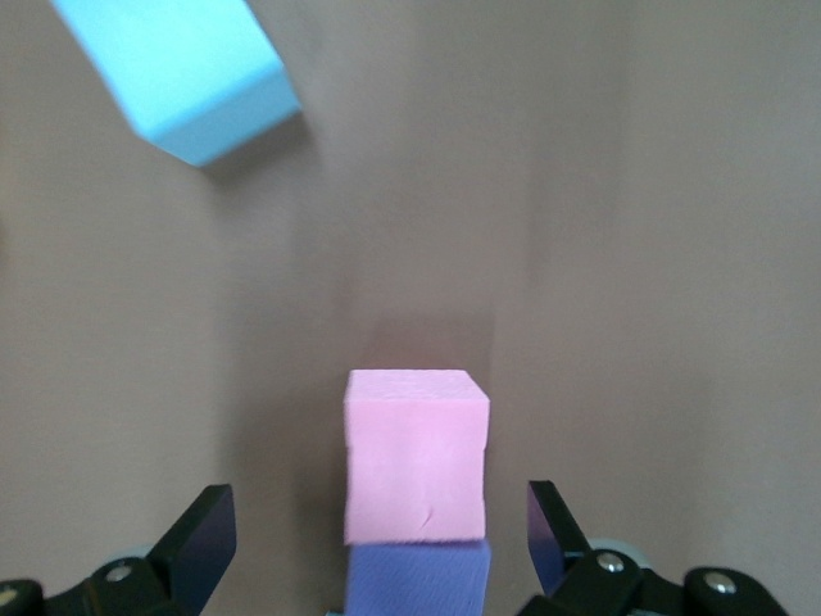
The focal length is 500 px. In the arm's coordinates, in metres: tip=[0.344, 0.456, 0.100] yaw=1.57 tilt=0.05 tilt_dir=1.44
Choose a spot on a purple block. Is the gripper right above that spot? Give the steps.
Purple block: pixel (418, 587)
Going straight down, the gripper lands at: (380, 442)
Error right in the picture ≈ 0.015 m
Error up in the picture ≈ -0.064 m
Picture right, in the arm's axes = (cos(yaw), sin(yaw)) = (cos(1.57), sin(1.57)) = (0.001, 1.000)
Picture up, in the arm's axes = (-sin(yaw), cos(yaw)) = (-1.000, 0.001)
Move = error right * picture right + error up * picture up = 0.015 * (0.001, 1.000) + (-0.064) * (-1.000, 0.001) = (0.064, 0.015) m
New position = tip + move = (0.344, 0.456) + (0.064, 0.015) = (0.408, 0.471) m
Distance to move = sqrt(0.064^2 + 0.015^2) = 0.066 m
Lined up (within 0.02 m)? 0.066 >= 0.02, so no
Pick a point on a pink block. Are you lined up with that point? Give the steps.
Pink block: pixel (418, 449)
Going straight down, the gripper lands at: (380, 442)
Error right in the picture ≈ 0.016 m
Error up in the picture ≈ -0.004 m
Picture right, in the arm's axes = (cos(yaw), sin(yaw)) = (cos(1.57), sin(1.57)) = (0.001, 1.000)
Picture up, in the arm's axes = (-sin(yaw), cos(yaw)) = (-1.000, 0.001)
Move = error right * picture right + error up * picture up = 0.016 * (0.001, 1.000) + (-0.004) * (-1.000, 0.001) = (0.004, 0.016) m
New position = tip + move = (0.344, 0.456) + (0.004, 0.016) = (0.348, 0.472) m
Distance to move = sqrt(0.004^2 + 0.016^2) = 0.016 m
Lined up (within 0.02 m)? 0.016 < 0.02, so yes
